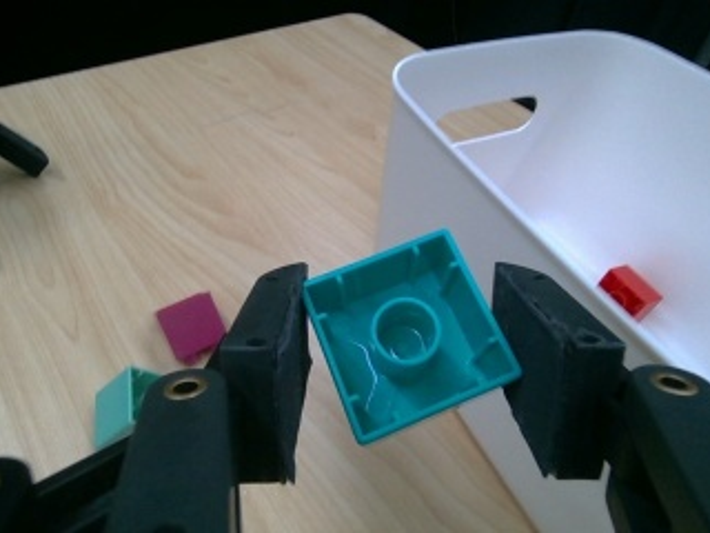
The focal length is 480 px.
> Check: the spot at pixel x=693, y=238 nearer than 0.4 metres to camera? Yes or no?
yes
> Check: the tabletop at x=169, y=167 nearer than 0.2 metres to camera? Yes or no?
no
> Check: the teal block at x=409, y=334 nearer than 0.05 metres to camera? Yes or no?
no
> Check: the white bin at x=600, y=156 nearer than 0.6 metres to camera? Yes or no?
yes
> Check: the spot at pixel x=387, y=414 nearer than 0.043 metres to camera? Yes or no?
no
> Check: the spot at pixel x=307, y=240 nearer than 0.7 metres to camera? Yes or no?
yes
